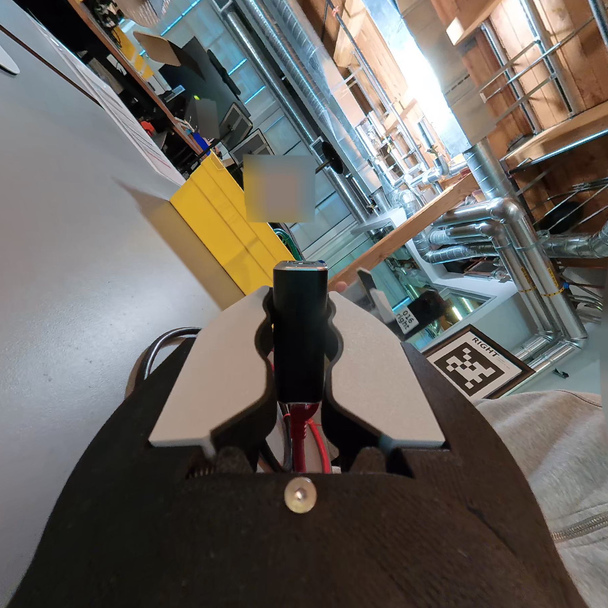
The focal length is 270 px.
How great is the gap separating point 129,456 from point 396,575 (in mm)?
56

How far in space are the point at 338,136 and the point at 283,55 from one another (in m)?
1.552

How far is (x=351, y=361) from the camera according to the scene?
8.4 cm

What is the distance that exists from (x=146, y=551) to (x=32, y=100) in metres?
0.384

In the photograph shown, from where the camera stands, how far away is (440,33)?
7.221ft

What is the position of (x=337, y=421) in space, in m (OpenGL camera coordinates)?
(0.009, -0.031, -0.071)

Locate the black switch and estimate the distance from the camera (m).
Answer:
(298,337), 0.109 m

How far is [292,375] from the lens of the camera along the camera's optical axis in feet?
0.369

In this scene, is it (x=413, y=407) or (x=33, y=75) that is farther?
(x=33, y=75)

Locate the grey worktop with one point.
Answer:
(69, 267)

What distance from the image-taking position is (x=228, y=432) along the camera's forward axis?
0.211 feet

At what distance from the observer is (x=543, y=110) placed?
252.4cm

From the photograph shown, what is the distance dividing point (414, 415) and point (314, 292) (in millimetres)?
56

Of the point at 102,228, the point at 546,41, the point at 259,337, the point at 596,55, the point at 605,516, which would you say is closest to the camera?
the point at 259,337

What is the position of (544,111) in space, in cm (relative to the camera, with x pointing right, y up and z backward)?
(222.1, 176.2, -251.6)

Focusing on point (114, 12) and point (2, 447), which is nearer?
point (2, 447)

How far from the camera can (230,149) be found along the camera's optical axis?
7.934 feet

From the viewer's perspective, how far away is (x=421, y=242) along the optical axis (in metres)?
4.125

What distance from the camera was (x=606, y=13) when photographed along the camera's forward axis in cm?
144.1

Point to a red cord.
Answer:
[298, 428]
